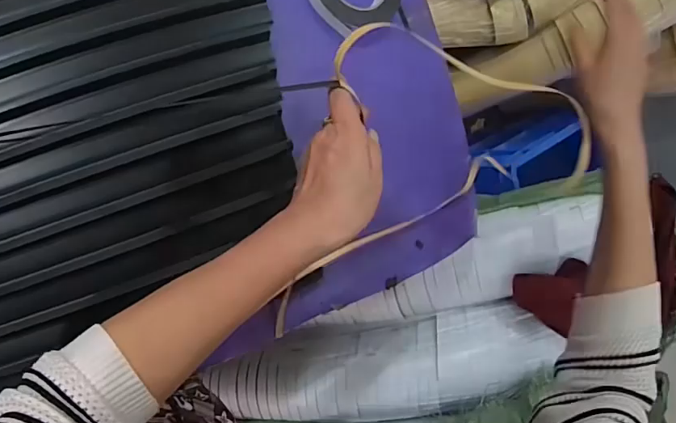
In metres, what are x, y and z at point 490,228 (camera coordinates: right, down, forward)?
(0.277, 0.031, 0.863)

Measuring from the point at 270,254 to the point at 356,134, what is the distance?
0.331ft

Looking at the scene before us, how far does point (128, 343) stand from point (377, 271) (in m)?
0.390

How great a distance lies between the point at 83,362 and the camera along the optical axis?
9.29 inches

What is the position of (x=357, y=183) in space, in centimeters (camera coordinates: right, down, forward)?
(1.3, -1.8, 33.0)

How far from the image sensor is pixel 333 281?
1.919 feet

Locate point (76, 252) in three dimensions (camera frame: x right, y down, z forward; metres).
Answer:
(-0.234, 0.039, 0.406)

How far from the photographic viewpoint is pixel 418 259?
63.5 centimetres

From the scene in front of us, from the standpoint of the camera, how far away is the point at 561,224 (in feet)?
2.750

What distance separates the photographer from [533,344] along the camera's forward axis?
88.5cm

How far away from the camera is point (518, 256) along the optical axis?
33.61 inches

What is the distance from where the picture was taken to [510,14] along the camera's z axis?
3.595 ft

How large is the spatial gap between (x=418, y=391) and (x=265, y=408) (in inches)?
12.38

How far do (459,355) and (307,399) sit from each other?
0.308m

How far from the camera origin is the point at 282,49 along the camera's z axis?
497 mm

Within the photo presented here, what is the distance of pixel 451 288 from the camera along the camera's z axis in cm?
92.8

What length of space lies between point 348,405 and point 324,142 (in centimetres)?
72.8
